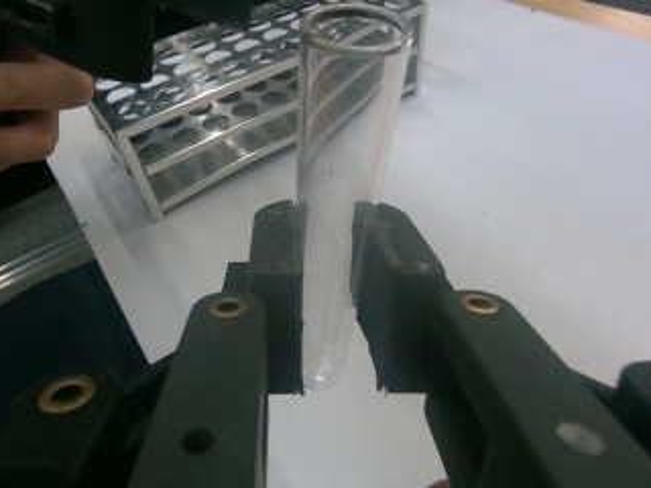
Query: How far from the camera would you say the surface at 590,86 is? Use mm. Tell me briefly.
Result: In this image, the depth of the surface at 590,86 is roughly 372 mm.
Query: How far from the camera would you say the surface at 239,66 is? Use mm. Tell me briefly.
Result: In this image, the depth of the surface at 239,66 is roughly 284 mm.
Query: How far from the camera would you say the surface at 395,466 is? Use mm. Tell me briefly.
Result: In this image, the depth of the surface at 395,466 is roughly 185 mm.
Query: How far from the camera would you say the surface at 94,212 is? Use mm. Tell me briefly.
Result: In this image, the depth of the surface at 94,212 is roughly 304 mm.
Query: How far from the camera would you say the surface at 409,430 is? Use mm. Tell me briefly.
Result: In this image, the depth of the surface at 409,430 is roughly 195 mm.
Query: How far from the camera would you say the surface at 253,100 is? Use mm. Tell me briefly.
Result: In this image, the depth of the surface at 253,100 is roughly 304 mm.
